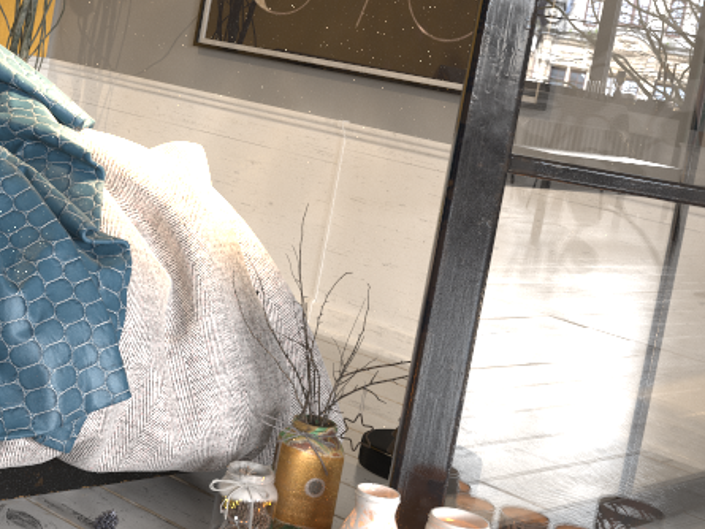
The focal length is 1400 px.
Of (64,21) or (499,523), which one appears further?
(64,21)

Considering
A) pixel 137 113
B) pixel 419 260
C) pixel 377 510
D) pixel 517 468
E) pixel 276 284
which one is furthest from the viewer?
pixel 137 113

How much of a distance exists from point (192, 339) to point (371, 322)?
165 centimetres

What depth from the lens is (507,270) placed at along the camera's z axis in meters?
2.08

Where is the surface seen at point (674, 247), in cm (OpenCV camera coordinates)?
(47, -3, 210)

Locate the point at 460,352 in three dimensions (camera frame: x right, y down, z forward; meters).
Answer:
(0.15, 0.13, 2.08)

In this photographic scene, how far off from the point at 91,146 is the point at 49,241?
459mm

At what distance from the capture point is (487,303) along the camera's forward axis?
6.84 ft

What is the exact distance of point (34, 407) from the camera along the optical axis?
1961mm

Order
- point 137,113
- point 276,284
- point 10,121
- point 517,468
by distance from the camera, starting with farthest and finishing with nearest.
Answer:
1. point 137,113
2. point 276,284
3. point 10,121
4. point 517,468

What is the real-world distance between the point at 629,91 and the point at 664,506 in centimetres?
62

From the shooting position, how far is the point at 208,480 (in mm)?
2480

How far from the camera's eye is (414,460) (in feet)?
6.89

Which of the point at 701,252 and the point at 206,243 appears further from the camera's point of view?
the point at 206,243

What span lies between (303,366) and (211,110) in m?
1.86

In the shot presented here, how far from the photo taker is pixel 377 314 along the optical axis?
387 cm

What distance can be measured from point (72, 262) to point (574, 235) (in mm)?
733

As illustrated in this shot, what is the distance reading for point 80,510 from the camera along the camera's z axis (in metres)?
2.21

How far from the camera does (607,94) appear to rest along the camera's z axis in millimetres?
2053

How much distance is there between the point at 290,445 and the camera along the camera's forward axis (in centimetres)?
221

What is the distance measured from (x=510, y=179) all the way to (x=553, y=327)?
0.23m

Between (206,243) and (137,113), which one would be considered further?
(137,113)

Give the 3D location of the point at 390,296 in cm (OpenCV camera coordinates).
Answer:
(10, 9, 384)
